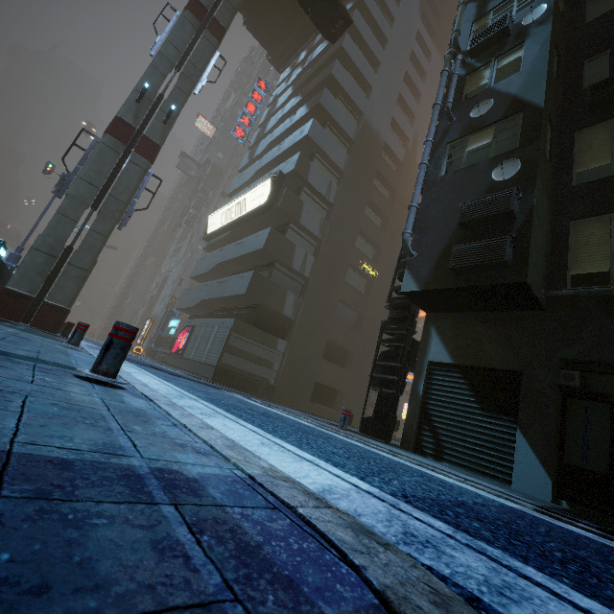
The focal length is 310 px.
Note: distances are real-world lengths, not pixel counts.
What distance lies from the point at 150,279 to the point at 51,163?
3843cm

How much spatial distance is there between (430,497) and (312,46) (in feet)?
125

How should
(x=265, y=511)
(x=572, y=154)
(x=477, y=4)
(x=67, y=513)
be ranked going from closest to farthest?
(x=67, y=513) < (x=265, y=511) < (x=572, y=154) < (x=477, y=4)

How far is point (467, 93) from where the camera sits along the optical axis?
33.8ft

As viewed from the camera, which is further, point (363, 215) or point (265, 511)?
point (363, 215)

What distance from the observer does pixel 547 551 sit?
1908mm

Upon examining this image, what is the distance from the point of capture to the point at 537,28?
9.06 metres

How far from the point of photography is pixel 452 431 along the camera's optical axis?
7688 mm

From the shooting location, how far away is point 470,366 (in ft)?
26.3

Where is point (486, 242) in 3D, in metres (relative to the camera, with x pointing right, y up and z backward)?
(4.09, 1.47, -6.98)

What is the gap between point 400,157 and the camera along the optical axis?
91.7 feet

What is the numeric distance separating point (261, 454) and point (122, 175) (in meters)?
16.4

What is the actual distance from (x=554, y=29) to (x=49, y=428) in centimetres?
1413

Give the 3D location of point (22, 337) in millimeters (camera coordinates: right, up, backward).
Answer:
(-5121, -544, -5527)

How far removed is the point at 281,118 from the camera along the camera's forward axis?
27422mm

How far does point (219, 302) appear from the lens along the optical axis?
21312mm

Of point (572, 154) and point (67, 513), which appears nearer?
point (67, 513)

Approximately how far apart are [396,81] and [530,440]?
32.0 m

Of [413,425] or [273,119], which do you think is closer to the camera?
[413,425]

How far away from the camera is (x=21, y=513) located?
26.0 inches

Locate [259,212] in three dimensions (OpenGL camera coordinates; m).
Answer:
(-3.15, 6.27, -20.38)

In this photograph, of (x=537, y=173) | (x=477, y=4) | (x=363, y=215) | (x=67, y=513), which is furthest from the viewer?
(x=363, y=215)

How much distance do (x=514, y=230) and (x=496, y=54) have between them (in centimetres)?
714
